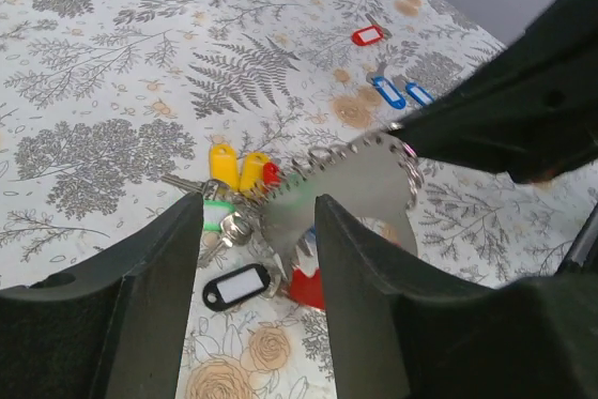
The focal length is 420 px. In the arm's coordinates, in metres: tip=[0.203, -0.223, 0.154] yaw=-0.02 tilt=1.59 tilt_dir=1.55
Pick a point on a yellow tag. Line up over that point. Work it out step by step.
Yellow tag: at (223, 155)
Spot straight below the gripper: (192, 328)
Error right in the image ≈ 0.009 m
Error up in the image ≈ 0.137 m
Image right, in the arm's axes = (cos(yaw), sin(yaw)) = (cos(-0.02), sin(-0.02)) = (1.000, -0.020)
Image up, in the arm's axes = (-sin(yaw), cos(yaw)) = (0.020, 1.000)
Move = error right × image right + error up × image up = 0.009 × (1.000, -0.020) + 0.137 × (0.020, 1.000) = (0.012, 0.137) m
Goal = tip + move = (0.203, -0.223) + (0.012, 0.137) = (0.215, -0.086) m
Length of the move = √(0.012² + 0.137²) = 0.138 m
Lined up before moving (within 0.02 m)? 0.138 ≥ 0.02, so no
